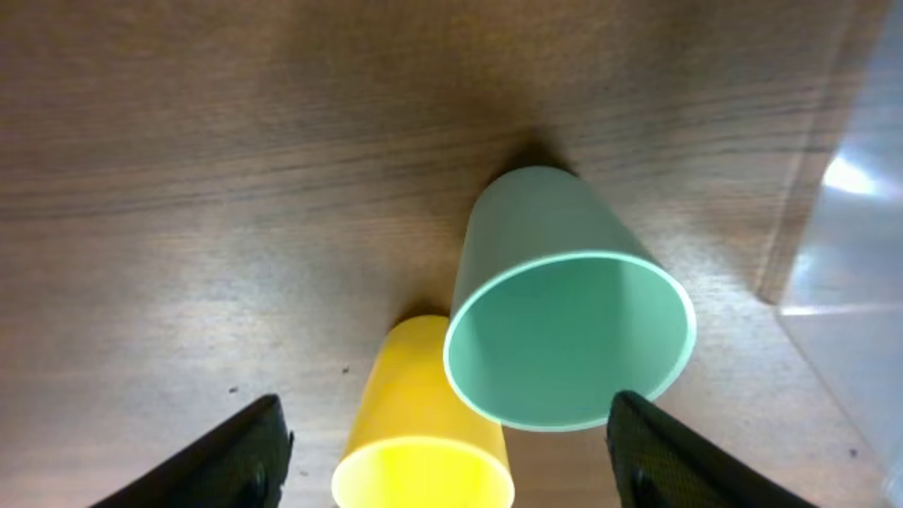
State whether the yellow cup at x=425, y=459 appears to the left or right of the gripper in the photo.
Left

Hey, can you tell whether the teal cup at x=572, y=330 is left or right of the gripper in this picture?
Right

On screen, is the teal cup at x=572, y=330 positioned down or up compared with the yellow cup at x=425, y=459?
Up

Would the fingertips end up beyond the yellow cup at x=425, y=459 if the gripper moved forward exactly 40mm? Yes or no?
No

